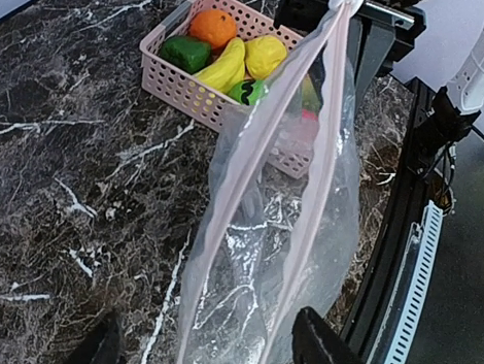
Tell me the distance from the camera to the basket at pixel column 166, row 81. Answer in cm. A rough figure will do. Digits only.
48
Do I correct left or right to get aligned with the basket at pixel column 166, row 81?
left
